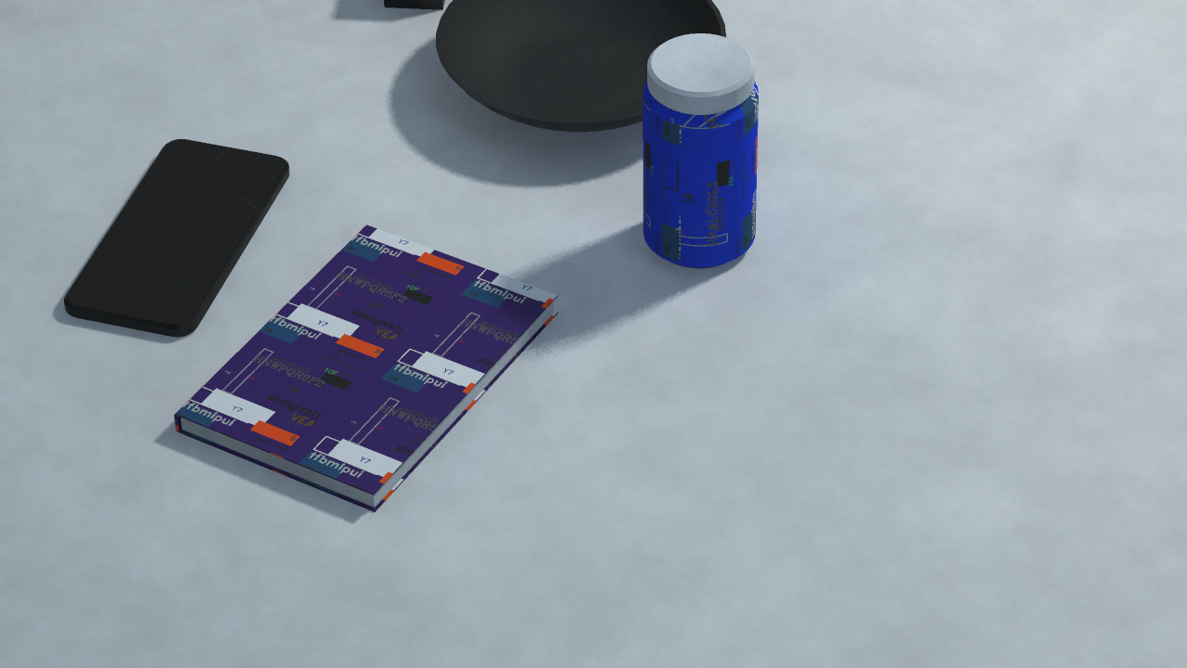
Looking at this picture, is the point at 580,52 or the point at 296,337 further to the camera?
the point at 580,52

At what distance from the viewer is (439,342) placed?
6.059ft

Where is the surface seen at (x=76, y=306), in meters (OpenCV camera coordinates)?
(-0.278, -0.015, 1.881)

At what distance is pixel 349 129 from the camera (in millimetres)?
2012

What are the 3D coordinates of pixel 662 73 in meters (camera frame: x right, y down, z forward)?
(0.036, -0.137, 1.845)

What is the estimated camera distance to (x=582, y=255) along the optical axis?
1.921 metres

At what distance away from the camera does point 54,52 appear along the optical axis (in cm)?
207.3

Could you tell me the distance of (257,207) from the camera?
1.944 metres

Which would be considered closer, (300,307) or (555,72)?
(300,307)

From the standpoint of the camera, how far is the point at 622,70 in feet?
6.709

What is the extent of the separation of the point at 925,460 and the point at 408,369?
27.4 centimetres

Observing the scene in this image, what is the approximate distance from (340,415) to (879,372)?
0.285 meters

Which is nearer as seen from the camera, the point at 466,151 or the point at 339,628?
the point at 339,628

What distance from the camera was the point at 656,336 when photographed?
1868mm

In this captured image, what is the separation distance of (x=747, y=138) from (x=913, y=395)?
0.539 ft

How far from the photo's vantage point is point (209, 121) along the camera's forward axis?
202.0cm

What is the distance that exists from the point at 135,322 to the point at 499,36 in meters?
0.317
